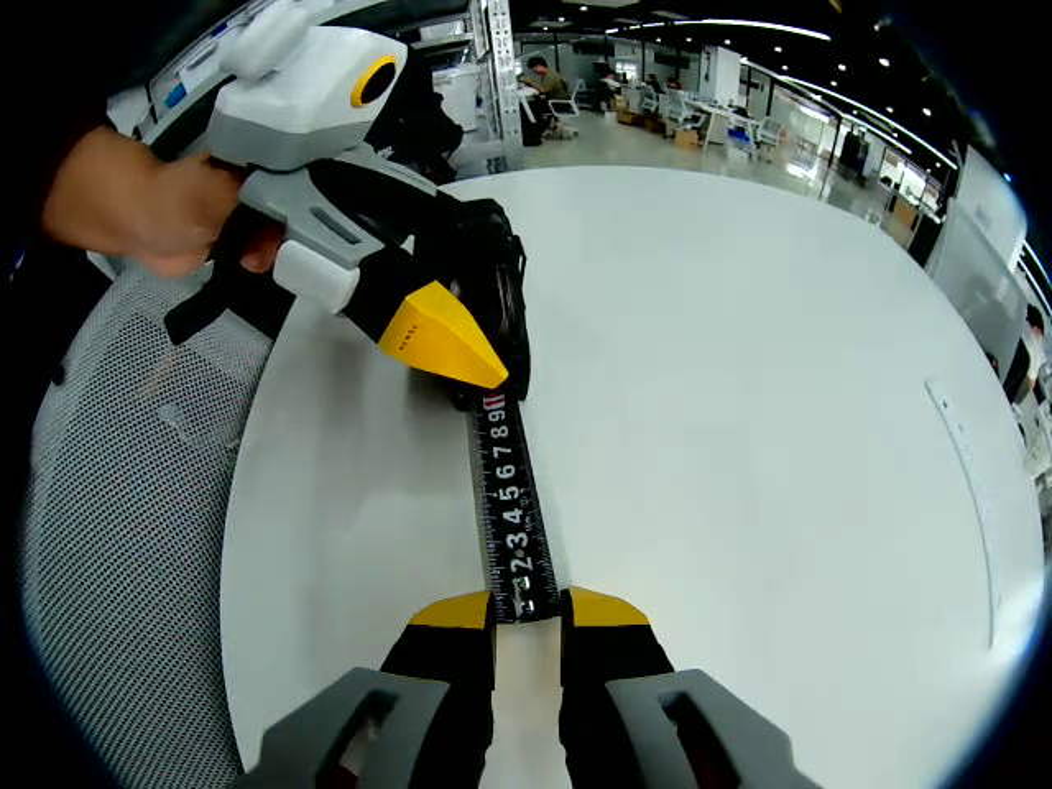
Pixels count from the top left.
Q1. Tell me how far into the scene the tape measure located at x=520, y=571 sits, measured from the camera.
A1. Maybe 0.110 metres.

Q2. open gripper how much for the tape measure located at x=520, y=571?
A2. I'd say 0.022 metres.

